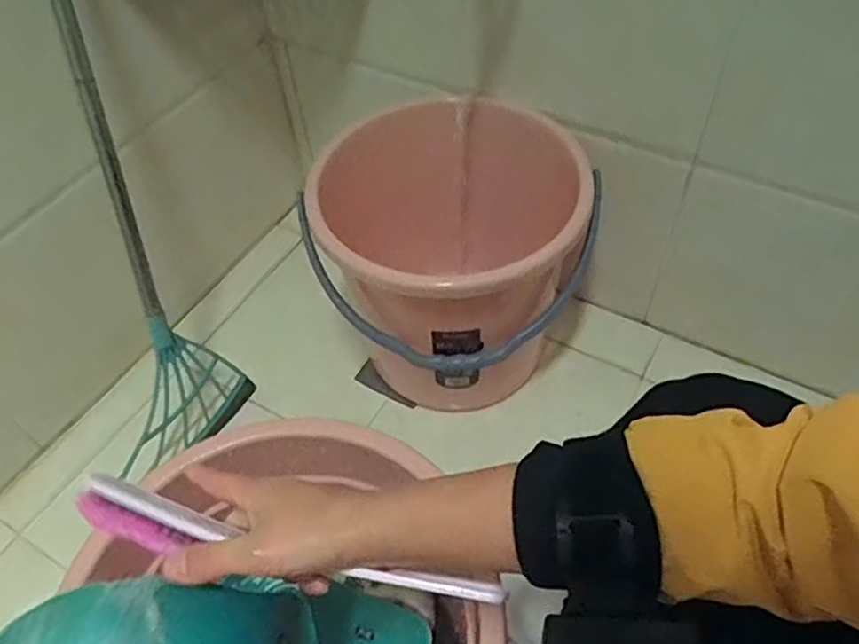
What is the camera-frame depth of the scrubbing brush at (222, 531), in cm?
37.7
